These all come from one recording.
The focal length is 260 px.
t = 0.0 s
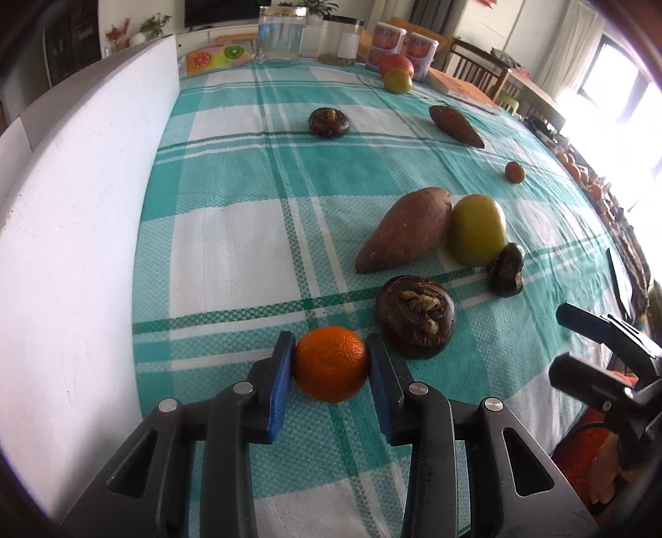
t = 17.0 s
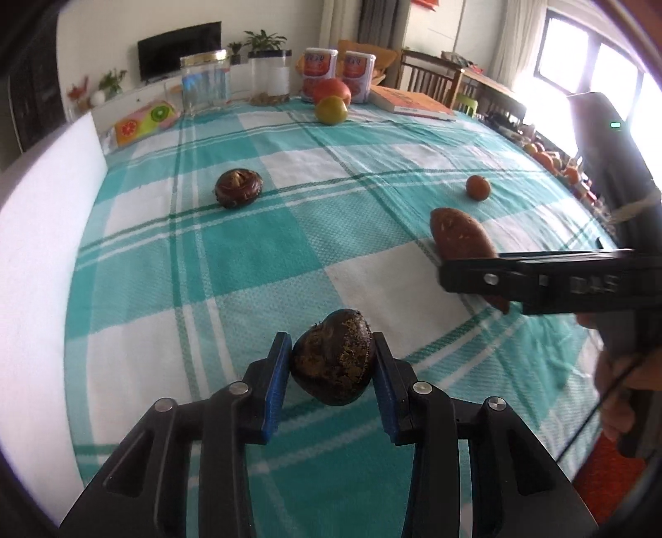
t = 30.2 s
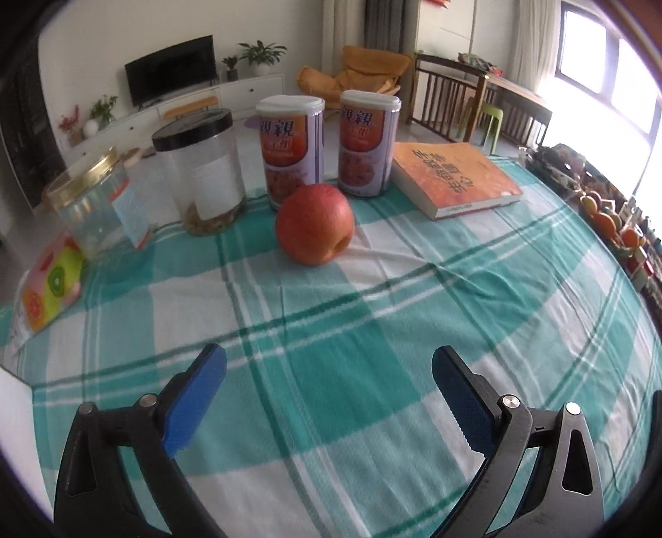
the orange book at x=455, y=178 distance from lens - 11.4 in
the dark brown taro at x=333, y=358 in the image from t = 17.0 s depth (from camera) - 3.8 in
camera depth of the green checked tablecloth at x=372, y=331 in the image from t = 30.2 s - 7.3 in
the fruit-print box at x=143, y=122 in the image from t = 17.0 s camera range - 11.2 in
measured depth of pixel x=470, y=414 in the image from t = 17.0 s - 2.6 in
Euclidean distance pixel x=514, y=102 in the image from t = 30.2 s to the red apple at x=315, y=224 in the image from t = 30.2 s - 126.9 in
